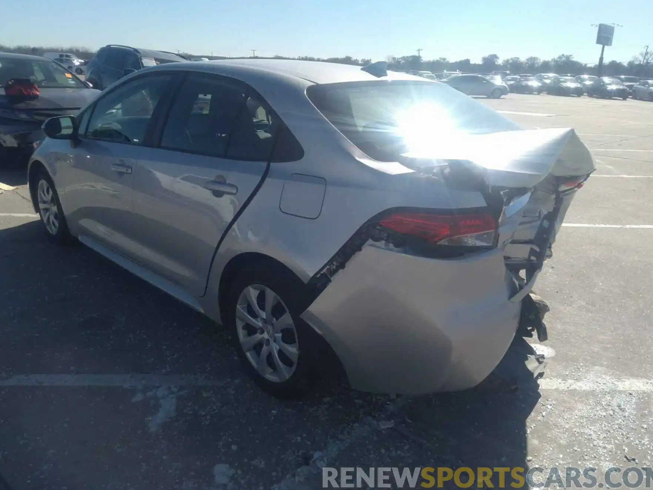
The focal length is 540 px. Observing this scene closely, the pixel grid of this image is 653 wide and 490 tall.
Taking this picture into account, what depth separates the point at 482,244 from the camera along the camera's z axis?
2.39 metres

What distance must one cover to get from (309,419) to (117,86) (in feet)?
9.59

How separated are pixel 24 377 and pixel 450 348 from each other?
7.96ft

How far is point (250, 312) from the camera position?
9.96 ft

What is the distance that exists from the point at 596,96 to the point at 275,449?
47.2 meters

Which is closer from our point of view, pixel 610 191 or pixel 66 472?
pixel 66 472

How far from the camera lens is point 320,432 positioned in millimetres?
2786

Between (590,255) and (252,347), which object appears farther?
(590,255)

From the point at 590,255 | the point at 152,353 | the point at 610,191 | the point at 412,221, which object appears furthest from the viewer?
the point at 610,191

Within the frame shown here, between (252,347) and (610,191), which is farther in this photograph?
(610,191)

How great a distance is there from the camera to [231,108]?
3.19m

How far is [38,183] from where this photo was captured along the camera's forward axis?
16.9ft

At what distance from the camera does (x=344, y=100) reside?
2.95 metres

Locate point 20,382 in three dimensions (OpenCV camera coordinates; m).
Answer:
(-1.73, 0.78, 3.09)

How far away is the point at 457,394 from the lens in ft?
10.3

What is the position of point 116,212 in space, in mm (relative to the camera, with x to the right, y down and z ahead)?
(-1523, -238, 3942)

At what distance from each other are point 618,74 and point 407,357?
290 feet

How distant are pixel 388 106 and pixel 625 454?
7.26 ft

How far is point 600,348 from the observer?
362cm

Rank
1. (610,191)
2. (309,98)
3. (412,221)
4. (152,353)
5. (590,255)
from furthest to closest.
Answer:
(610,191), (590,255), (152,353), (309,98), (412,221)

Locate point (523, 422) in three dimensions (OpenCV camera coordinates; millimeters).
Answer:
(1059, 953, 2904)

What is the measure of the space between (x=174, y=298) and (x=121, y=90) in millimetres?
1645

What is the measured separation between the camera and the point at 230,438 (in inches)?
107
